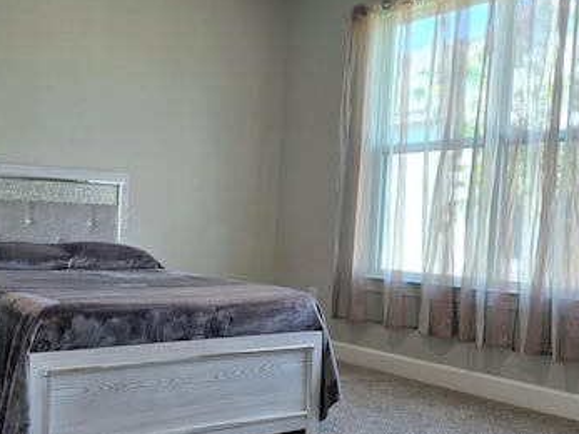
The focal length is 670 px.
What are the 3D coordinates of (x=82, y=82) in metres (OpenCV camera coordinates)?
(-1.32, -0.86, 4.17)

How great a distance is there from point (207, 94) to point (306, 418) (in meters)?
2.72

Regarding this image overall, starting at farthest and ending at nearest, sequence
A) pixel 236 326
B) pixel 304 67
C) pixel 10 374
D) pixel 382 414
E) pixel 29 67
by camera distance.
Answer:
pixel 304 67 → pixel 29 67 → pixel 382 414 → pixel 236 326 → pixel 10 374

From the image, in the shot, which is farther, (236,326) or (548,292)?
(548,292)

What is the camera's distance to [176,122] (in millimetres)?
4656

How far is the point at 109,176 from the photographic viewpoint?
13.9 feet

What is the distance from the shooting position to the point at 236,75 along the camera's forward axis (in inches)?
197

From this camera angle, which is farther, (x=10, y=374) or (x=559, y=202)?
(x=559, y=202)

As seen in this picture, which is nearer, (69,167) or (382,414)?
(382,414)

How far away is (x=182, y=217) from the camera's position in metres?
4.70

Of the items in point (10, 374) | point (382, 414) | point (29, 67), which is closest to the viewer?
point (10, 374)

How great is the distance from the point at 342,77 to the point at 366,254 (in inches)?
49.5

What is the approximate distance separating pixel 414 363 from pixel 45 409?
264 centimetres

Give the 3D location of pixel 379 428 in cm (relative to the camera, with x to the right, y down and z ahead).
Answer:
(41, 96, 305)

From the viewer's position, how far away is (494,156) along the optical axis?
12.4 ft

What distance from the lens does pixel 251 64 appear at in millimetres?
5102

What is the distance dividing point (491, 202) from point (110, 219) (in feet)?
7.40

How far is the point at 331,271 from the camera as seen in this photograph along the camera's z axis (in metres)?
4.79

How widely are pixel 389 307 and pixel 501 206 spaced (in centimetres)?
94

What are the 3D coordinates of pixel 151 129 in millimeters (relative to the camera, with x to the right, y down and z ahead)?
(-949, -598, 4522)

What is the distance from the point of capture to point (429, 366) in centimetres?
411

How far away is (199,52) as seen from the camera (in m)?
4.79

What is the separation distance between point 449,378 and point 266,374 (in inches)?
65.3
